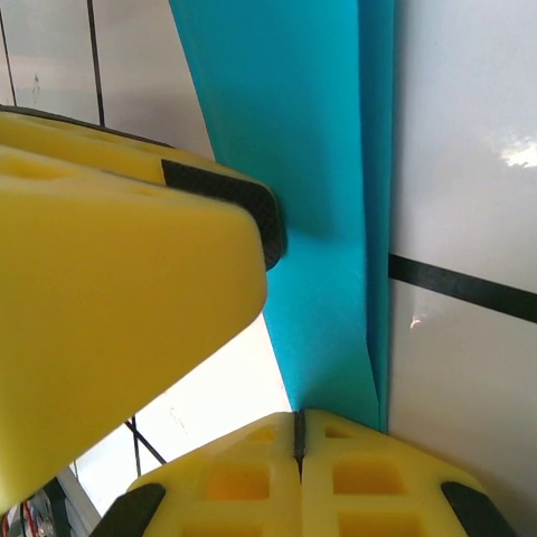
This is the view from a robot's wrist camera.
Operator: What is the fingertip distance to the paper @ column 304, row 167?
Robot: Roughly 0.055 meters
